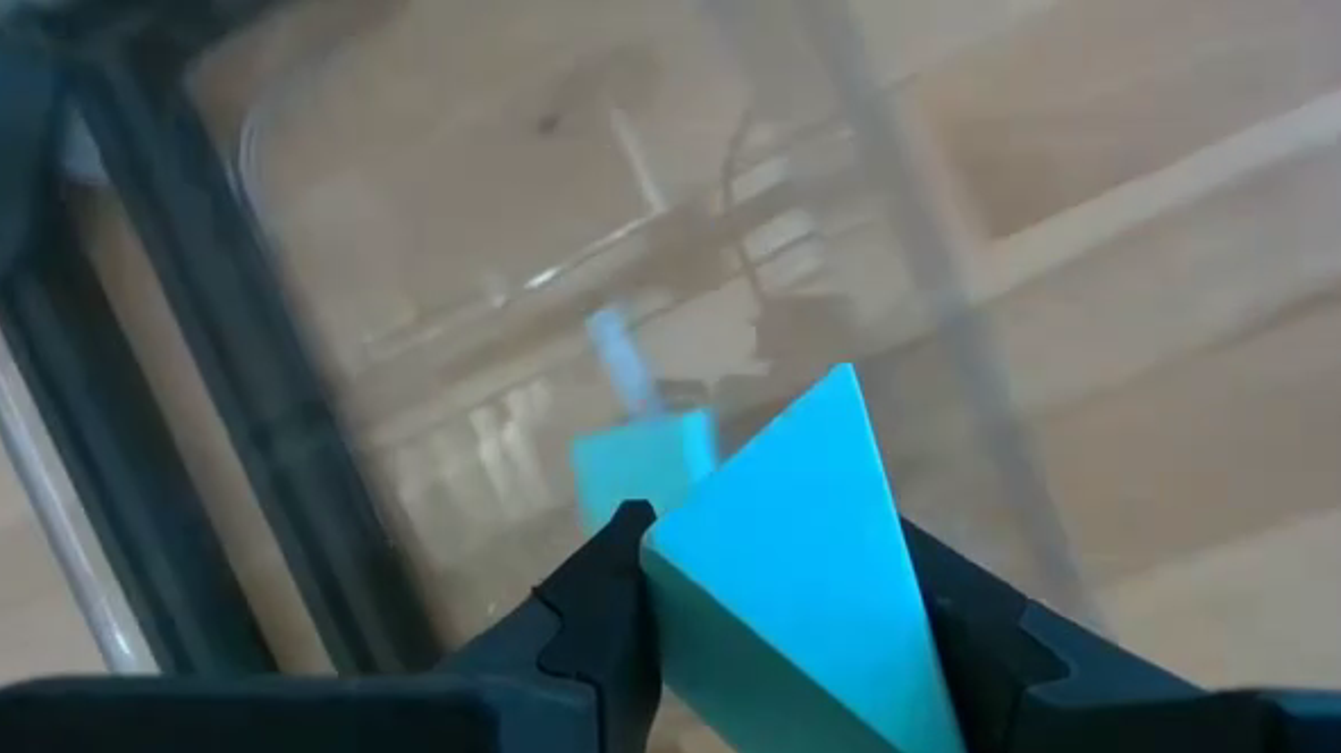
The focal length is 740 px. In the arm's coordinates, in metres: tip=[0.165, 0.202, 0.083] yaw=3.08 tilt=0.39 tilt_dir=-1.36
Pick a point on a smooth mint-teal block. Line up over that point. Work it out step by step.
Smooth mint-teal block: pixel (808, 577)
Where the gripper would land: (756, 544)
Offset right in the picture: about 0.006 m
Offset up in the picture: about 0.001 m
Picture right, in the arm's axes = (cos(yaw), sin(yaw)) = (cos(3.08), sin(3.08)) = (-0.998, 0.062)
Picture up, in the arm's axes = (-sin(yaw), cos(yaw)) = (-0.062, -0.998)
Move = offset right * picture right + offset up * picture up = 0.006 * (-0.998, 0.062) + 0.001 * (-0.062, -0.998) = (-0.006, -0.001) m
Target = tip + move = (0.165, 0.202) + (-0.006, -0.001) = (0.159, 0.201) m
Length of the move = sqrt((-0.006)^2 + (-0.001)^2) = 0.006 m
Lined up before the move (within 0.02 m)? 0.006 < 0.02, so yes
